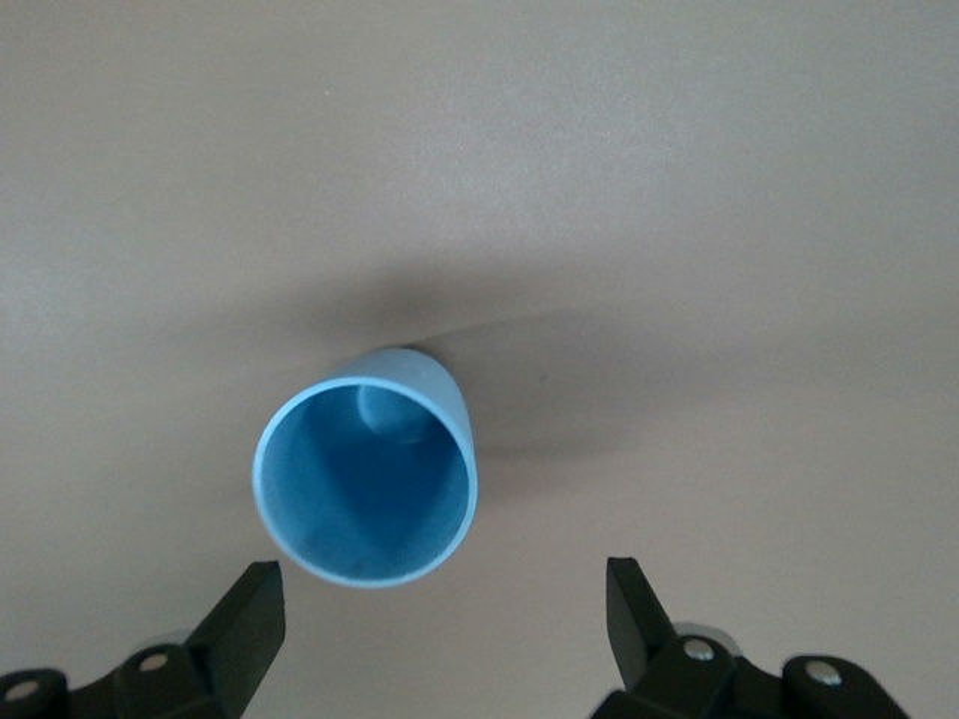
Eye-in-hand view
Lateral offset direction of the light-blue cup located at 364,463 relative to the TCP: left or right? Left.
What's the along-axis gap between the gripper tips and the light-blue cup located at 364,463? Approximately 12.4 cm.
